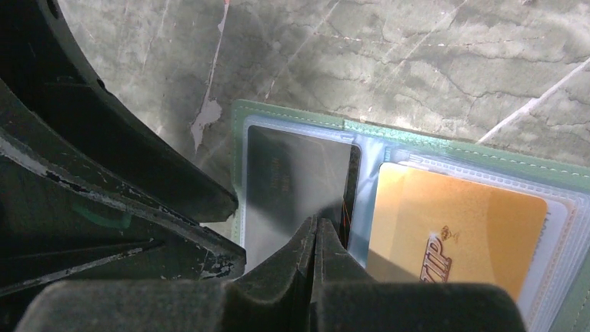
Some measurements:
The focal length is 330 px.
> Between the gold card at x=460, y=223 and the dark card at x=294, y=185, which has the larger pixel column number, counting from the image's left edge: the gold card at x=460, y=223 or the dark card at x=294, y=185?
the gold card
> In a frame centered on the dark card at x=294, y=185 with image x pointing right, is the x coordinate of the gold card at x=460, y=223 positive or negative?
positive
